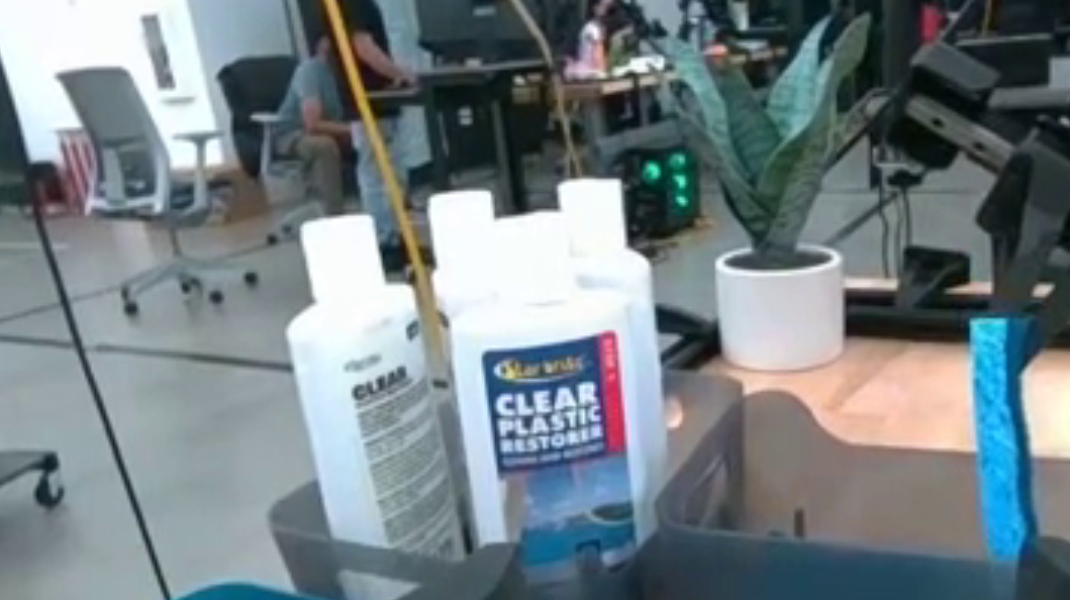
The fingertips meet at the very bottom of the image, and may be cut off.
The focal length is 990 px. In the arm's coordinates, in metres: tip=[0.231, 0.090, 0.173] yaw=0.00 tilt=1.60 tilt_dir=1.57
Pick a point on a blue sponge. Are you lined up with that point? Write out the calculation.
Blue sponge: at (1001, 437)
Spot straight below the gripper: below the image
Offset right in the image ≈ 0.099 m
Offset up in the image ≈ 0.227 m
Image right, in the arm's axes = (cos(yaw), sin(yaw)) = (cos(0.00), sin(0.00)) = (1.000, 0.000)
Image up, in the arm's axes = (-sin(yaw), cos(yaw)) = (0.000, 1.000)
Move = offset right × image right + offset up × image up = 0.099 × (1.000, 0.000) + 0.227 × (0.000, 1.000) = (0.099, 0.227) m
New position = tip + move = (0.231, 0.090) + (0.099, 0.227) = (0.330, 0.317) m
Length of the move = √(0.099² + 0.227²) = 0.248 m
Lined up (within 0.02 m)? 0.248 ≥ 0.02, so no
